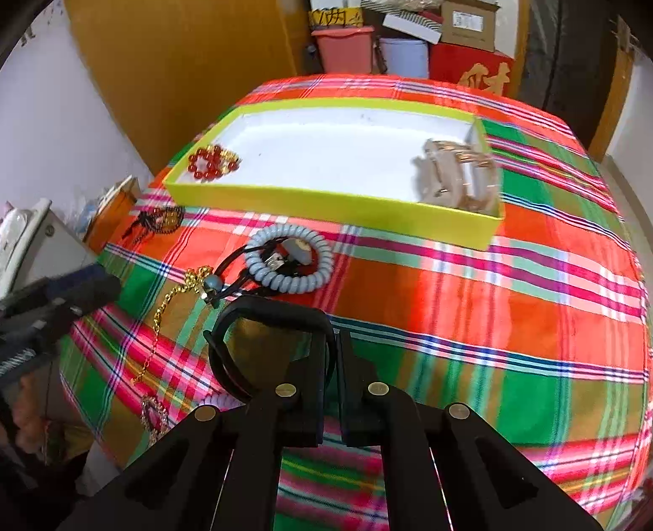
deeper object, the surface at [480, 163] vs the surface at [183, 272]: The surface at [183, 272].
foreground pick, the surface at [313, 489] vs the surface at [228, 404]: The surface at [313, 489].
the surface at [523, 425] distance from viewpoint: 0.092 meters.
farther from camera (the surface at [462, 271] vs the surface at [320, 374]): The surface at [462, 271].
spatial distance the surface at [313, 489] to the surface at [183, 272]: 0.176 meters.
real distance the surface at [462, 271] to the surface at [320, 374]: 0.115 meters.
